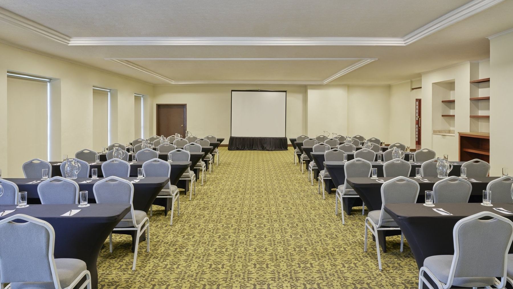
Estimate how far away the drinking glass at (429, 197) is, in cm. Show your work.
Edge pixels: (428, 190), (428, 206)
Physical size ~ 15.3 cm
Apparent size = 206 - 190 = 16 px
Focal length ~ 360 px
Distance = focal length * physical size / apparent size = 360 * 15.3 / 16 = 344.2 cm
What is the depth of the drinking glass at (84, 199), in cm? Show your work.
Edge pixels: (83, 190), (83, 206)
Physical size ~ 15.2 cm
Apparent size = 206 - 190 = 16 px
Distance = focal length * physical size / apparent size = 360 * 15.2 / 16 = 342.0 cm
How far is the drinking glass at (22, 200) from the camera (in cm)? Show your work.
Edge pixels: (22, 191), (22, 207)
Physical size ~ 14.7 cm
Apparent size = 207 - 191 = 16 px
Distance = focal length * physical size / apparent size = 360 * 14.7 / 16 = 330.8 cm
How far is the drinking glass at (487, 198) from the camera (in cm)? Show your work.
Edge pixels: (486, 190), (486, 206)
Physical size ~ 15.6 cm
Apparent size = 206 - 190 = 16 px
Distance = focal length * physical size / apparent size = 360 * 15.6 / 16 = 351.0 cm
